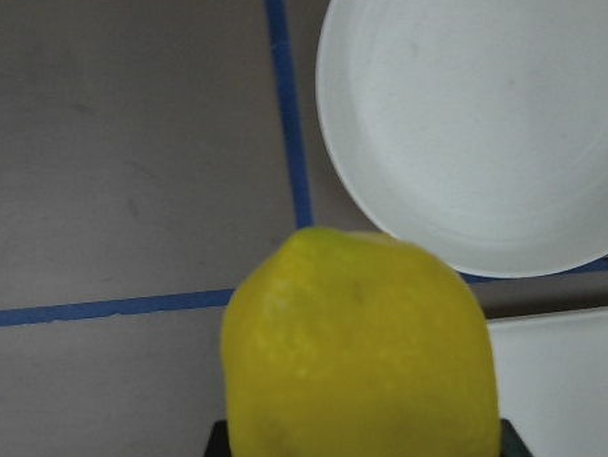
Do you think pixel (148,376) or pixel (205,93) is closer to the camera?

pixel (205,93)

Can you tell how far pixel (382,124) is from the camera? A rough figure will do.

32 centimetres

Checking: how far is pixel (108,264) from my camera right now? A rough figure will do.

36 centimetres

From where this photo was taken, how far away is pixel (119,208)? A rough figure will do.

34 centimetres

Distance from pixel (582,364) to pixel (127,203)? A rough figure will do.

28 centimetres

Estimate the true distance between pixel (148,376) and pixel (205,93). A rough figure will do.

17 centimetres

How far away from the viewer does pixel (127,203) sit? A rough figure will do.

34 centimetres

